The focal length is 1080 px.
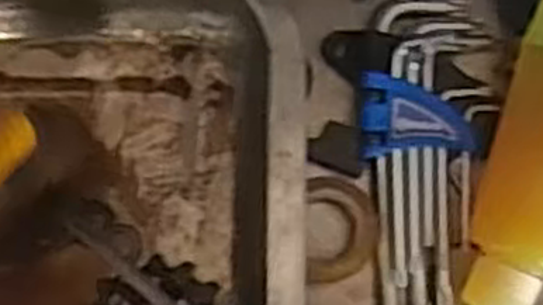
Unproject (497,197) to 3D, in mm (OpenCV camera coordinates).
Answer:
(87, 17, 413)

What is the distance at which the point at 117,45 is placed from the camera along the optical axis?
41.4cm

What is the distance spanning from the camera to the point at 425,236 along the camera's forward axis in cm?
42.2

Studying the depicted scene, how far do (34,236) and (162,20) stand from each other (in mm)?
96

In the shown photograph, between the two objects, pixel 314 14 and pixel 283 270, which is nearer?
pixel 283 270

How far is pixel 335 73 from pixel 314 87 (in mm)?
11

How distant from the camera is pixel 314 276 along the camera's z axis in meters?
0.418

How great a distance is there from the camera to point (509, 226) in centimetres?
40.8

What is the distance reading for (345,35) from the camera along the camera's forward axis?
17.31 inches

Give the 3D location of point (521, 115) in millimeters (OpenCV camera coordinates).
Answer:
(97, -14, 415)

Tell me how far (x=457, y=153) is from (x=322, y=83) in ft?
0.202

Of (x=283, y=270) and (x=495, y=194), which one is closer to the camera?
(x=283, y=270)

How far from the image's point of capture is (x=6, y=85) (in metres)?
0.421

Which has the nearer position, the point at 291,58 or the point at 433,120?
the point at 291,58

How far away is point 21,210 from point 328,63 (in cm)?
13.4

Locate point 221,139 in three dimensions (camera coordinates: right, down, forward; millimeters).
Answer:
(-19, -5, 407)

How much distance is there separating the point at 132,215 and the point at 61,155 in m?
0.035

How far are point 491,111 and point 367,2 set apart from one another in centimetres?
6.8

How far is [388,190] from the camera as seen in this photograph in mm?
426

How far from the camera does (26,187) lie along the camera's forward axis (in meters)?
0.407

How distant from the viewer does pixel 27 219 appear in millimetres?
409
